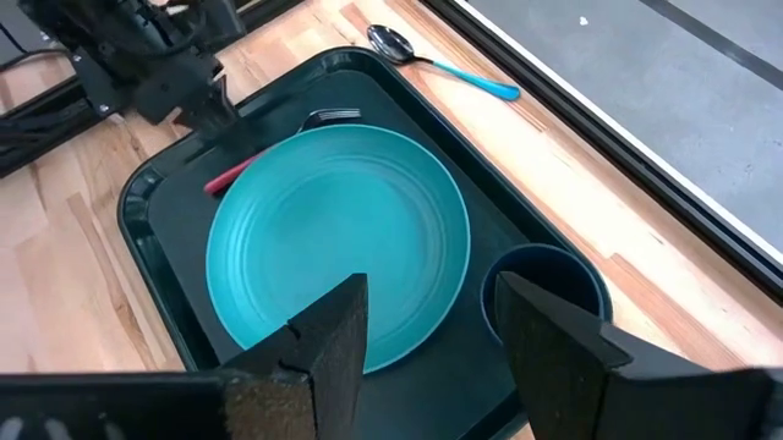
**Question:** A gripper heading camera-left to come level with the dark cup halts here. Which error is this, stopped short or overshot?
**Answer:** overshot

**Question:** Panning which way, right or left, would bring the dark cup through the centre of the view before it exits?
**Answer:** right

